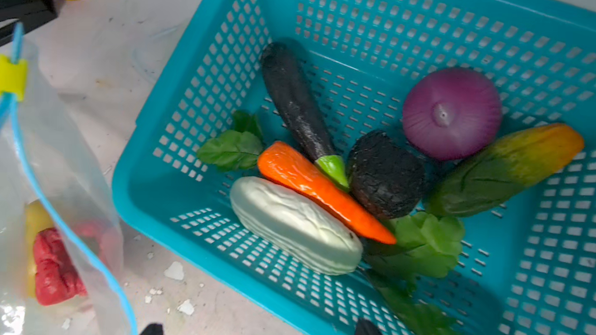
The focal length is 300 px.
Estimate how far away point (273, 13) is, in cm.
30.8
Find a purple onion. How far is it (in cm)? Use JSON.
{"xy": [452, 105], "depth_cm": 24.5}
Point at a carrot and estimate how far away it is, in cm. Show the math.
Pixel: (287, 168)
Edge pixels: (262, 152), (391, 232)
Apparent span = √((391 − 262)² + (232 − 152)²) = 152 px
True span ≈ 13.6 cm
Distance from the camera = focal length × true span ÷ apparent span = 300 × 13.6 ÷ 152 = 26.8 cm
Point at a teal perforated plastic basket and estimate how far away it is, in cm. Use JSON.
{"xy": [555, 291], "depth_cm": 22.3}
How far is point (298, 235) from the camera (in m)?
0.26
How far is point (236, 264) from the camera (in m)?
0.20
